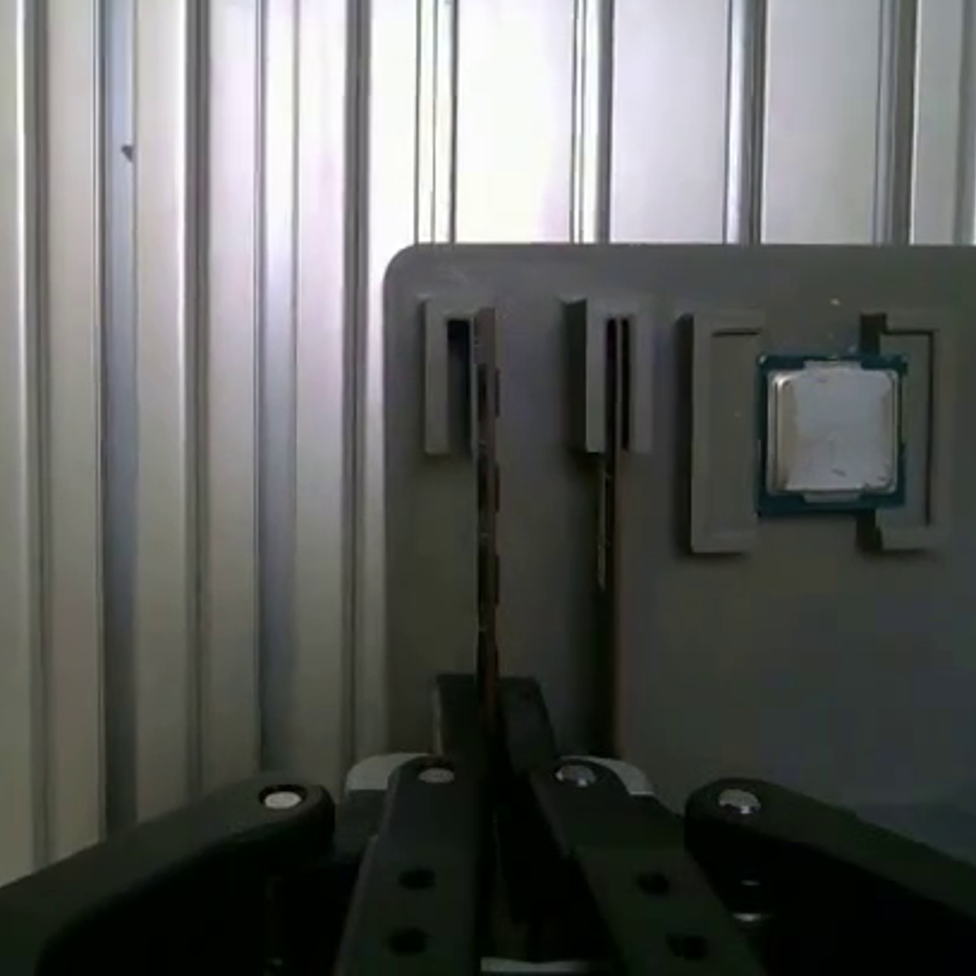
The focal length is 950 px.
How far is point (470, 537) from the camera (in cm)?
23.0
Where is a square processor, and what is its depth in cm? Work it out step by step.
Location: (833, 448)
Opposite edges: (832, 357), (832, 510)
Size in pixels = 510 − 357 = 153 px
Actual size ≈ 3.7 cm
Distance from the camera = focal length × actual size ÷ size in pixels = 950 × 3.7 ÷ 153 = 23.0 cm
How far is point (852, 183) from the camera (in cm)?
23.9
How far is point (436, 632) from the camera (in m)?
0.232
